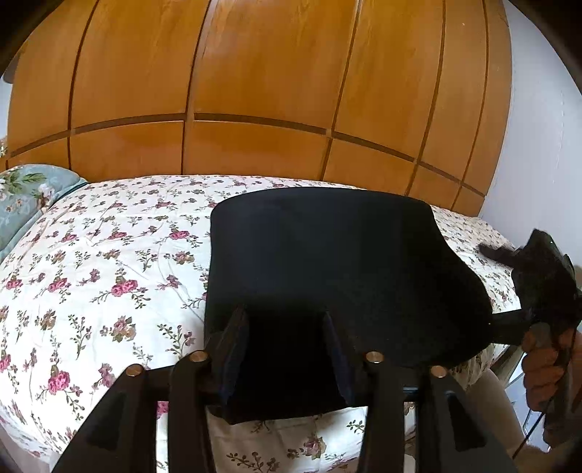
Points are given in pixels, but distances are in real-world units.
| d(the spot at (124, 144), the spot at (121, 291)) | 49.0 centimeters. |
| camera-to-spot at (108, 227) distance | 26.6 centimeters. |
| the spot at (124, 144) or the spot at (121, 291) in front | The spot at (121, 291). |
